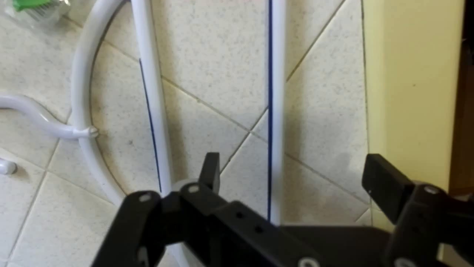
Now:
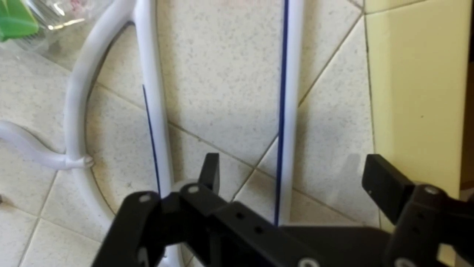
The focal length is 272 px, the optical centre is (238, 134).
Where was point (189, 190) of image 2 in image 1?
on the gripper
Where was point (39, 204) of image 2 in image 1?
[46, 157]
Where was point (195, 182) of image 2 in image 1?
on the gripper
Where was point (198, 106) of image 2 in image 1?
[198, 67]
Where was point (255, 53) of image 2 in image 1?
[254, 16]
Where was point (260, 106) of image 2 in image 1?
[257, 69]
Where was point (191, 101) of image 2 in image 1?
[191, 61]
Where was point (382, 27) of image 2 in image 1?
out of view
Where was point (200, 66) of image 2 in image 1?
[201, 27]
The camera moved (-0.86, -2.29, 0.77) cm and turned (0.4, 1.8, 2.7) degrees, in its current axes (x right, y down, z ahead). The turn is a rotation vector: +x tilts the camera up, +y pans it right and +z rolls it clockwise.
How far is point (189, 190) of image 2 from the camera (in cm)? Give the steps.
Same point in image 1: it moves with the camera, so can't triangulate
Depth by eye ≈ 11.4 cm
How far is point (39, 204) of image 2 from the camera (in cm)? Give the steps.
Same point in image 1: (46, 157)
Lens distortion: small
With the camera's turn undone = (46, 157) rotated by (-0.4, -1.8, -2.7) degrees = (34, 169)
Shift in y = 169 - 204 = -35 px
Pixels from centre = 169 - 134 = 35 px
Depth = (focal length × move down - pixels from centre × move ahead) / shift = (272 × (-2.29) - 35 × 0.77) / (-35) = (-622.88 - 26.95) / (-35) = -649.83 / (-35) = 18.6 cm
